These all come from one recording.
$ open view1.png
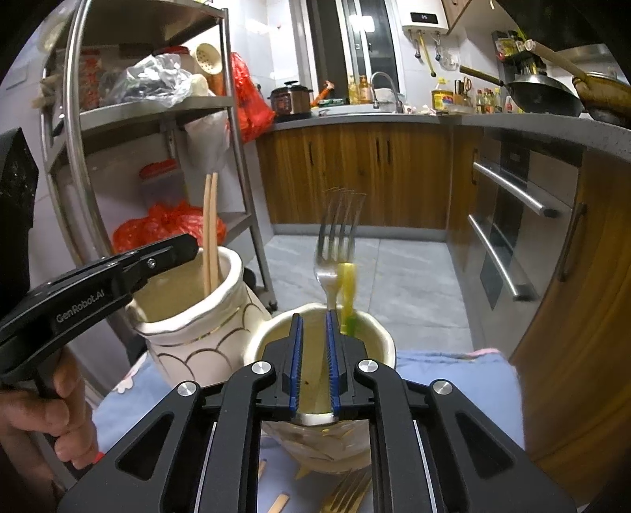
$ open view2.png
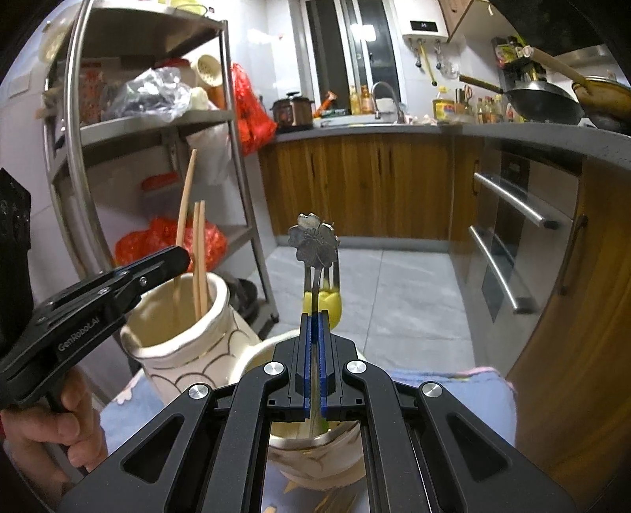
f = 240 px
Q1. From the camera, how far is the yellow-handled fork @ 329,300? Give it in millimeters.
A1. Estimated at 142mm.

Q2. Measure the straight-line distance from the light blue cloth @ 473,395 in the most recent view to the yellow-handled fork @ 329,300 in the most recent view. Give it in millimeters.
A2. About 198mm.

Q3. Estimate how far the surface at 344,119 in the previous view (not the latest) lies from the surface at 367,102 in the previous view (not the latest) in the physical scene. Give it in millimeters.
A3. Estimated: 620mm.

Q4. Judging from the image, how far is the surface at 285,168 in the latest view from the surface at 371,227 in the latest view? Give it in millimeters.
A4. They're about 661mm apart.

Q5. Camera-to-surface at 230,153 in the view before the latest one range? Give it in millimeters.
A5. I'd say 1162mm.

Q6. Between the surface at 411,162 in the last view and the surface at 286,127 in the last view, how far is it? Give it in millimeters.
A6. Best guess: 817mm.

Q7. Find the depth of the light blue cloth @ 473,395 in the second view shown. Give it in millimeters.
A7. Maybe 184mm.

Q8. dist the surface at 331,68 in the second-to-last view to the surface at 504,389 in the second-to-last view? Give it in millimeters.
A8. Around 2225mm.

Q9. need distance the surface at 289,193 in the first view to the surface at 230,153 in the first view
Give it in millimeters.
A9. About 504mm, straight-line.

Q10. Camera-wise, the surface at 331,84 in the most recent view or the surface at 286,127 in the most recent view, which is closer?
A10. The nearer one is the surface at 286,127 in the most recent view.

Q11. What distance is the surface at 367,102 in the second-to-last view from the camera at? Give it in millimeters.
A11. I'd estimate 1568mm.

